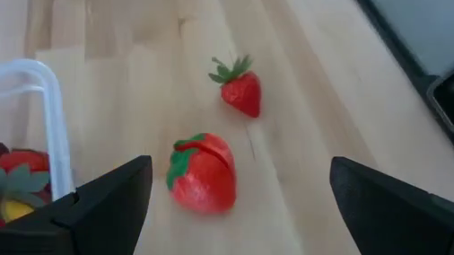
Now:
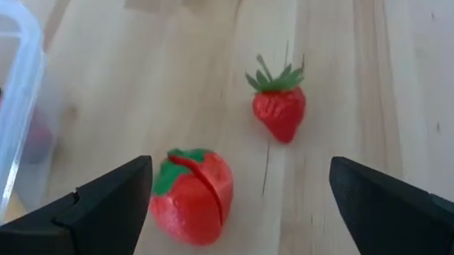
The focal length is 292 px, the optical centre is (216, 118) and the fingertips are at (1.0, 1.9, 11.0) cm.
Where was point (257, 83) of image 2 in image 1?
[220, 77]
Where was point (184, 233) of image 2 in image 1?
[208, 202]
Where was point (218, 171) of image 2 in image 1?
[219, 144]
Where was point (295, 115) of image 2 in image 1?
[256, 93]
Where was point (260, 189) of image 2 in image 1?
[251, 157]
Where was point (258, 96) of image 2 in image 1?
[224, 87]
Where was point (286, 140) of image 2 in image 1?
[255, 114]
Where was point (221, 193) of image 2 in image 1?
[227, 159]
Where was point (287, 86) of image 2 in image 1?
[243, 70]
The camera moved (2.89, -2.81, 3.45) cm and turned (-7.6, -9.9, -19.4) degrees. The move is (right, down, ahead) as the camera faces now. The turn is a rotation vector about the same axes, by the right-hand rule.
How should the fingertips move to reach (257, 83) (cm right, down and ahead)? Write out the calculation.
In image 1: (220, 77)
Lens distortion: small
With the camera's turn undone = (220, 77) rotated by (7.6, 9.9, 19.4) degrees = (292, 48)
Parallax in x = 292 - 257 = 35 px
Pixels from centre = 292 - 216 = 76 px
Depth = (focal length * move right - pixels from centre * move ahead) / parallax = (292 * 2.89 - 76 * 3.45) / 35 = (843.88 - 262.2) / 35 = 581.68 / 35 = 16.6 cm
Right of the camera = (x - centre x) * depth / focal length = (257 - 216) * 16.6 / 292 = 2.3 cm
Down from the camera = (y - centre y) * depth / focal length = (83 - 118) * 16.6 / 292 = -2.0 cm
From the fingertips = (right, down, depth) - fingertips = (2.3, -2.0, 16.6) - (1.0, 1.9, 11.0) = (1.3, -3.9, 5.6) cm
Would the fingertips close on that exact spot? no
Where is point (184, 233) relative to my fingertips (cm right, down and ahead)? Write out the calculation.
In image 1: (208, 202)
Lens distortion: small
With the camera's turn undone = (208, 202) rotated by (7.6, 9.9, 19.4) degrees = (237, 163)
Parallax in y = 163 - 233 = -70 px
Pixels from centre = 163 - 118 = 45 px
Depth = (focal length * move down - pixels from centre * move ahead) / parallax = (292 * (-2.81) - 45 * 3.45) / (-70) = (-820.52 - 155.25) / (-70) = -975.77 / (-70) = 13.9 cm
Right of the camera = (x - centre x) * depth / focal length = (184 - 216) * 13.9 / 292 = -1.5 cm
Down from the camera = (y - centre y) * depth / focal length = (233 - 118) * 13.9 / 292 = 5.5 cm
From the fingertips = (right, down, depth) - fingertips = (-1.5, 5.5, 13.9) - (1.0, 1.9, 11.0) = (-2.5, 3.6, 2.9) cm
Would the fingertips close on that exact spot? no
